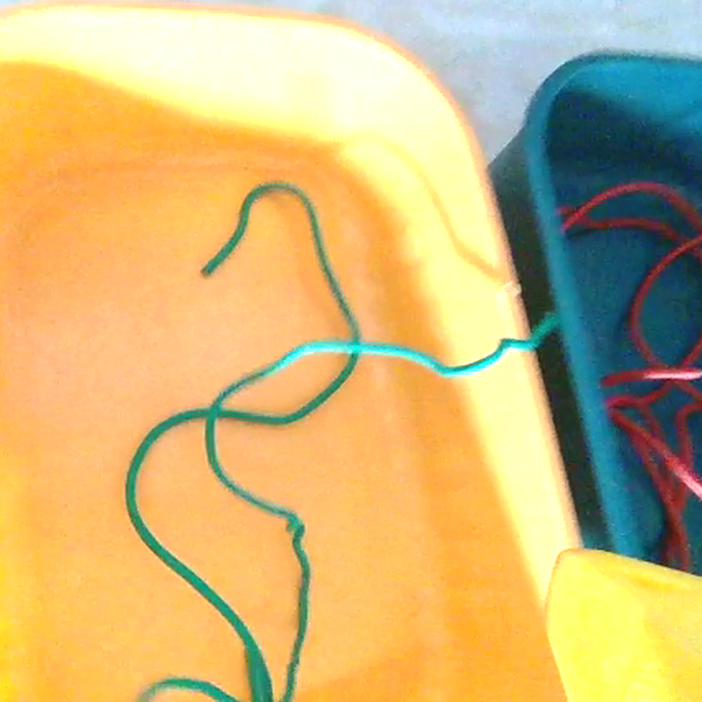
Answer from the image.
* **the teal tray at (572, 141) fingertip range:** 24 centimetres
